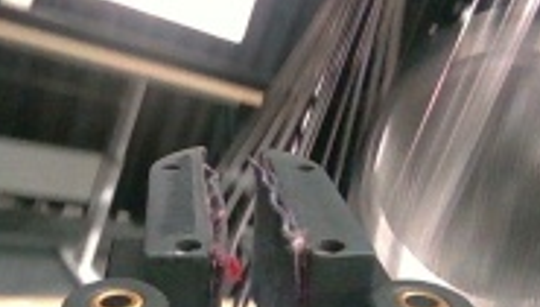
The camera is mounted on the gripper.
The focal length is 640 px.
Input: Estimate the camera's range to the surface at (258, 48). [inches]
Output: ~97.3 in
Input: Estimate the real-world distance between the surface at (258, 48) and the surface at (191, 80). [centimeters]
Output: ~117.5 cm
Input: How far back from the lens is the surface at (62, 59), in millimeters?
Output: ~1828 mm
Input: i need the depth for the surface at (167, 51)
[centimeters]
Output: ~125.1 cm
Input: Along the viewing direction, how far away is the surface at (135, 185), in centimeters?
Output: ~203.4 cm
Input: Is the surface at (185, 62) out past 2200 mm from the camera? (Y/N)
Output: N
